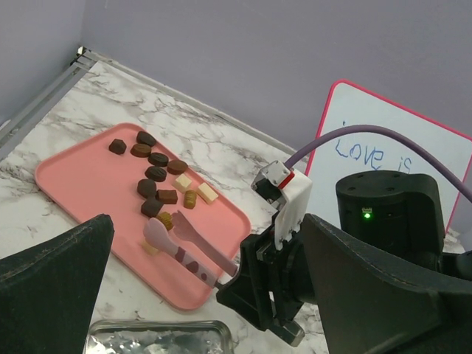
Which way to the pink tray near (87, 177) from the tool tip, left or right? My answer: left.
